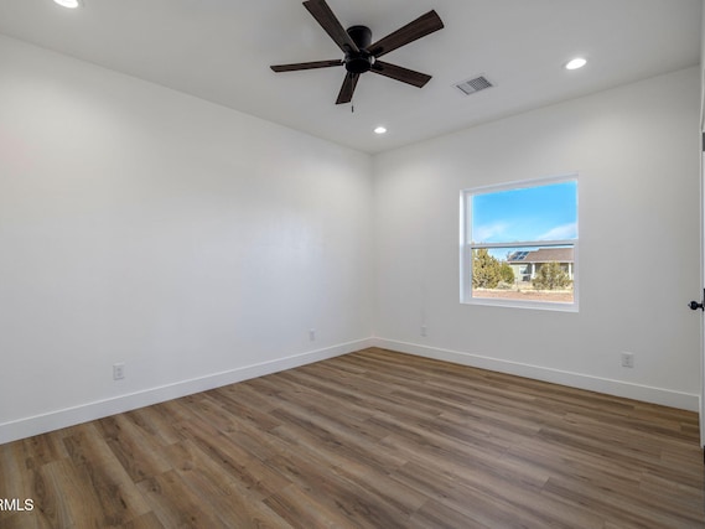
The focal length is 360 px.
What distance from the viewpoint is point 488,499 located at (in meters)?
1.90

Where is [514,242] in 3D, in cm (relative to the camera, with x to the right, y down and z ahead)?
(180, -25, 411)

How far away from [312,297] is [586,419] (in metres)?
2.93

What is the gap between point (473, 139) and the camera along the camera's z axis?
429 cm

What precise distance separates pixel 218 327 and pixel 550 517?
300 centimetres

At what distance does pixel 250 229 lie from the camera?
391 centimetres

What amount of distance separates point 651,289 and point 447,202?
7.02 ft

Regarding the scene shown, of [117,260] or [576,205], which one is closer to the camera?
[117,260]

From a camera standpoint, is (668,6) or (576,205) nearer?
(668,6)

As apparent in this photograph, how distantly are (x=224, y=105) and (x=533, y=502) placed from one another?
4.00 meters

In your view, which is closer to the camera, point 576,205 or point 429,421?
point 429,421

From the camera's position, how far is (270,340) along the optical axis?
4.07 meters

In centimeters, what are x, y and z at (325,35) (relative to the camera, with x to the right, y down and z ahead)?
(-19, -159, 252)

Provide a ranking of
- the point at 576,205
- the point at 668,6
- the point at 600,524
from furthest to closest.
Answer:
the point at 576,205
the point at 668,6
the point at 600,524

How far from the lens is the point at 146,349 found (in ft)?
10.3

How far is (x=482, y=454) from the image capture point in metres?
2.34

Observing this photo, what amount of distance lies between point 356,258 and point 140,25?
11.2 ft

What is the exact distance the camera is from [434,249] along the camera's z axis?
15.2ft

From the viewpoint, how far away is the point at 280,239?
4.19 meters

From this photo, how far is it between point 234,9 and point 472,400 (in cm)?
347

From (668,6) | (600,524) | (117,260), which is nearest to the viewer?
(600,524)

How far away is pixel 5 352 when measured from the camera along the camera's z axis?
2.48 metres

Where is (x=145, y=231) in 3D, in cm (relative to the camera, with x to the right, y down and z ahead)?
(-182, -29, 315)
